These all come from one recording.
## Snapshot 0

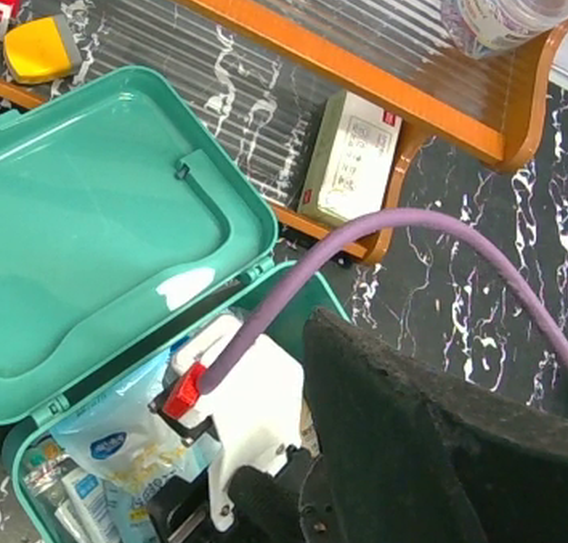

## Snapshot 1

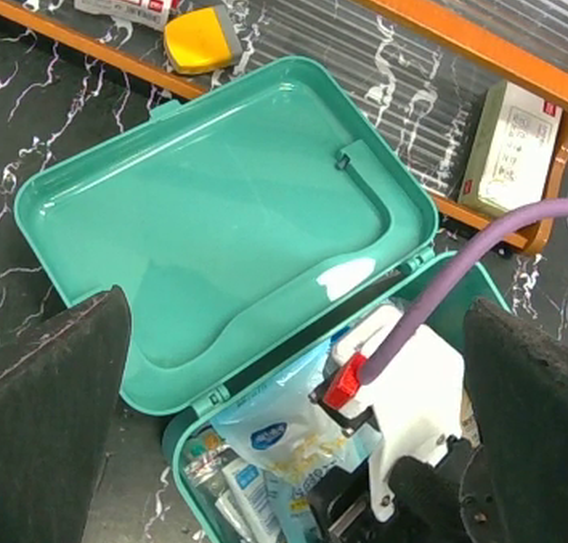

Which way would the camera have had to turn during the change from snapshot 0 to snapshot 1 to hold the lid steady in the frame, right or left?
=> right
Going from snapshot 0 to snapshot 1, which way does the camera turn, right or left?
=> left
